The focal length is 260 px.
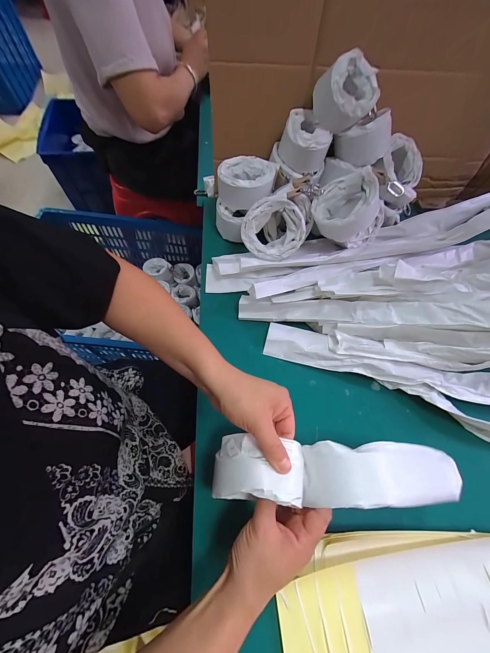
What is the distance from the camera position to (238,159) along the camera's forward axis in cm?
44.3

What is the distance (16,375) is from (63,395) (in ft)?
0.14

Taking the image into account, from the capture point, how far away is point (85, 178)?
1.25 metres

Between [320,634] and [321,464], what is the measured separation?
0.19 metres

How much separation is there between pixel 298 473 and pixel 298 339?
198 mm

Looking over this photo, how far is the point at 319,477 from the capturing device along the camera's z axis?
0.25 meters

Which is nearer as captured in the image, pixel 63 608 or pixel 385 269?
pixel 63 608

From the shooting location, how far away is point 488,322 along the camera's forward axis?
1.152 feet

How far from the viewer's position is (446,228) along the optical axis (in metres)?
0.51

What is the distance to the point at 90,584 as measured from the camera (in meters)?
0.21

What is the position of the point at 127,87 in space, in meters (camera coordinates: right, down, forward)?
(-0.237, -0.479, 0.512)

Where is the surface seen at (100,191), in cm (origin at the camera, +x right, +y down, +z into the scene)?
(-74.1, -69.2, 130.8)

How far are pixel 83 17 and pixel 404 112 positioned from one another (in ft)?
2.22

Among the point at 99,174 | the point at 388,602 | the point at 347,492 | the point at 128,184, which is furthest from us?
the point at 99,174

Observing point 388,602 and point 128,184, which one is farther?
point 128,184

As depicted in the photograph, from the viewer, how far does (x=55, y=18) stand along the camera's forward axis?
0.60 meters

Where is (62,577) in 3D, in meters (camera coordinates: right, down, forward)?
(-0.130, 0.179, 0.182)

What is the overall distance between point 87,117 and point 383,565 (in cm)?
113.7

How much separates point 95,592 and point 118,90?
80.9 centimetres

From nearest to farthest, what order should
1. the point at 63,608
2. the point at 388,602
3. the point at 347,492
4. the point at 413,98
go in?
the point at 63,608 → the point at 347,492 → the point at 388,602 → the point at 413,98

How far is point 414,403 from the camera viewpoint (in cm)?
39.3

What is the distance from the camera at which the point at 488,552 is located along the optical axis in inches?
12.15

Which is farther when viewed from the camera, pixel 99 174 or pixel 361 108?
pixel 99 174
